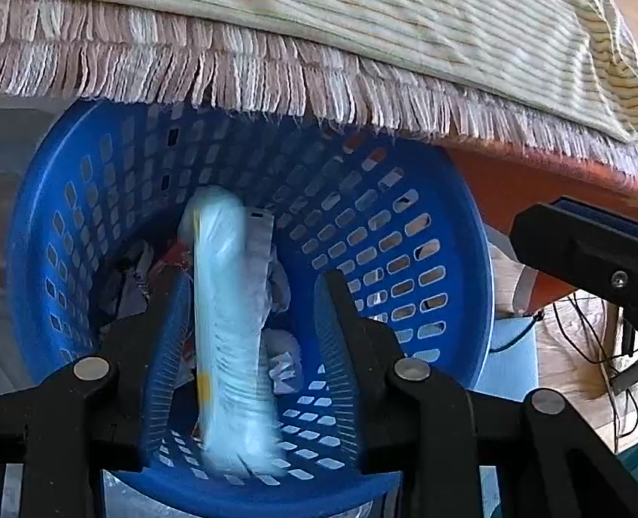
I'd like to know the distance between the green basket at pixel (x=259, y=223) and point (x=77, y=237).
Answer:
This photo doesn't show any green basket.
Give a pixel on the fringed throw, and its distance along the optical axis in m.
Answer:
(x=98, y=51), 0.141 m
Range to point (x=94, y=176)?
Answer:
0.242 m from the camera.
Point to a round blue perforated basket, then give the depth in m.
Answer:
(x=429, y=246), 0.298 m
